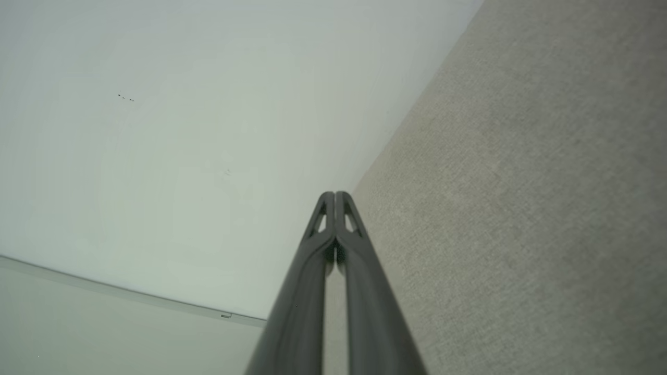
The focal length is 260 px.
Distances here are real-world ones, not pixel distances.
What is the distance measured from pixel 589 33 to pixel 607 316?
17.9cm

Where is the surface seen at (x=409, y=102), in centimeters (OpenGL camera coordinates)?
(16.9, 18.4, -56.6)

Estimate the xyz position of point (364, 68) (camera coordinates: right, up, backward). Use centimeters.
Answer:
(6.5, 24.3, -52.9)

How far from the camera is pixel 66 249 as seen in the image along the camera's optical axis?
79.9 cm

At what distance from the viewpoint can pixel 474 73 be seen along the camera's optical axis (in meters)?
0.264

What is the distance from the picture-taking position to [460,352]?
0.542ft

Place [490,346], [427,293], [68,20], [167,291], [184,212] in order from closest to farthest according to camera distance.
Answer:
[490,346] < [427,293] < [68,20] < [184,212] < [167,291]

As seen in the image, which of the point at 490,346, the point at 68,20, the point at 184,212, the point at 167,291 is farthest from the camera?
the point at 167,291

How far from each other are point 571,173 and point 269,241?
2.452ft

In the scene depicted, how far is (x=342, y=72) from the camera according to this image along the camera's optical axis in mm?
532

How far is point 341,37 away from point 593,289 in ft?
1.718

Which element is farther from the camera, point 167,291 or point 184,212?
point 167,291

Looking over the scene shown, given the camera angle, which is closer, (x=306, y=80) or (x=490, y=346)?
(x=490, y=346)

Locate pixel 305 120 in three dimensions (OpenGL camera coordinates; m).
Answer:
(-0.063, 0.150, -0.585)

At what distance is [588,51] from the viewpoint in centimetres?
15.9

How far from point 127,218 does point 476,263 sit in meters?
0.899

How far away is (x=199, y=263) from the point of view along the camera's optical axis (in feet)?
2.752

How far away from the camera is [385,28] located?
49.2cm

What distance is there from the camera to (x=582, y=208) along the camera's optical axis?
13.4cm

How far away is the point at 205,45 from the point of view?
500 mm

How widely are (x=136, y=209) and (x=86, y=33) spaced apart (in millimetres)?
447

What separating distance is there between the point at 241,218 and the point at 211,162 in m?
0.187

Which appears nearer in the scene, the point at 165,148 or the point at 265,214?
the point at 165,148
